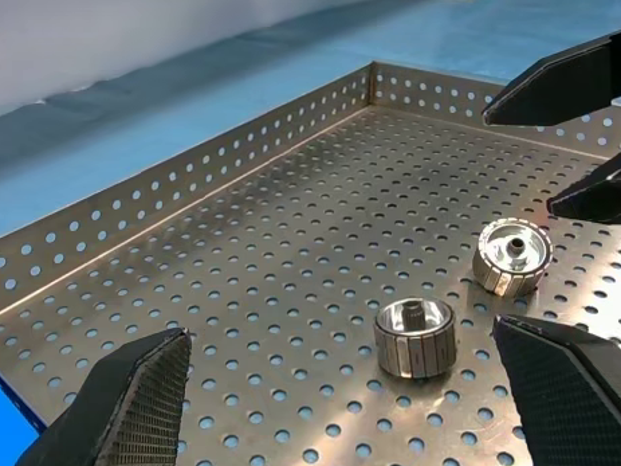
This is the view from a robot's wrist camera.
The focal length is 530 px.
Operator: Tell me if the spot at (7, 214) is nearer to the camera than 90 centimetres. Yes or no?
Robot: Yes.
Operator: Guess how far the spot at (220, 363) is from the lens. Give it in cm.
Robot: 25.3 centimetres.
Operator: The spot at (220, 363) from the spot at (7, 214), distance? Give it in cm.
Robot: 22.4 centimetres.
